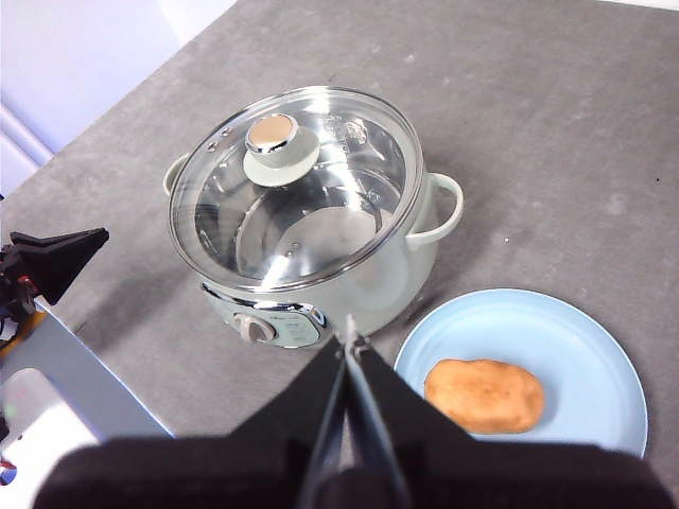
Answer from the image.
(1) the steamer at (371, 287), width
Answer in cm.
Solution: I'd put it at 23.8 centimeters.
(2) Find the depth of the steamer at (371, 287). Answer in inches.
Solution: Estimated at 16.1 inches.
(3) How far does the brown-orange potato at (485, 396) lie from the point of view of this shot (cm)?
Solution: It's about 37.3 centimeters away.
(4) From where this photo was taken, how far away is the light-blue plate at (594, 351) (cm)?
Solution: Around 41.5 centimeters.
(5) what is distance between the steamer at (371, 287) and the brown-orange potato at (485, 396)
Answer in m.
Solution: About 0.124 meters.
